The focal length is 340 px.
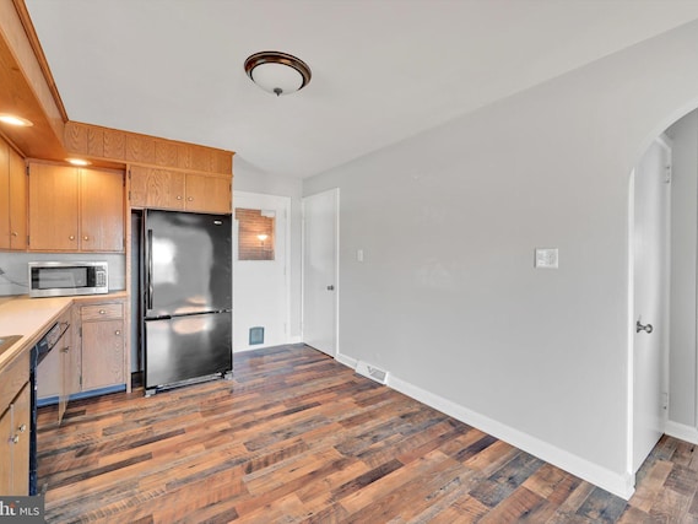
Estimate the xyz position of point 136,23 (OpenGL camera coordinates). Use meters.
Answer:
(-1.06, 1.19, -1.70)

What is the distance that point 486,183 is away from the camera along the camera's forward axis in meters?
2.50

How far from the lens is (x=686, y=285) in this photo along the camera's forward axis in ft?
7.84

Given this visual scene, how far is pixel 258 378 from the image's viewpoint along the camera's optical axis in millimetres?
3550

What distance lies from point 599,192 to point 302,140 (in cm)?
247

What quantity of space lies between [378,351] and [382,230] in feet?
4.16

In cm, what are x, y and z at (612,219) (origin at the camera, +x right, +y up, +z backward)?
(148, 24, -188)

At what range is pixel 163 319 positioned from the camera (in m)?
3.26

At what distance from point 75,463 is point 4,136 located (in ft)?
7.45

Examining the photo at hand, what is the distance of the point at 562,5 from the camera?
4.98ft

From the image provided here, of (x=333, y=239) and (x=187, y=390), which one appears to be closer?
(x=187, y=390)

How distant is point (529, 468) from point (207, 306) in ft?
9.89

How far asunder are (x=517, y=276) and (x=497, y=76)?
1298mm

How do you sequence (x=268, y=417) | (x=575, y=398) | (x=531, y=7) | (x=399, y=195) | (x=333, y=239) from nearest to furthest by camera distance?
(x=531, y=7) < (x=575, y=398) < (x=268, y=417) < (x=399, y=195) < (x=333, y=239)

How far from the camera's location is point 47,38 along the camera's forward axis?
5.96 ft

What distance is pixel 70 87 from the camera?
2347 millimetres

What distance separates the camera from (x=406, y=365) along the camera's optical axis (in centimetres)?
320

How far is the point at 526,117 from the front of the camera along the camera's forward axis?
226 cm

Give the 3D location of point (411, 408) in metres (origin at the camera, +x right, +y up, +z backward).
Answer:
(0.54, -1.25, -2.90)

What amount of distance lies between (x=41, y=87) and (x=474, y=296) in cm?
312

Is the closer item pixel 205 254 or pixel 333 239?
pixel 205 254

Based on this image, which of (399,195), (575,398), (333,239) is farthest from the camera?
(333,239)

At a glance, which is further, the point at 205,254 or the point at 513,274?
the point at 205,254
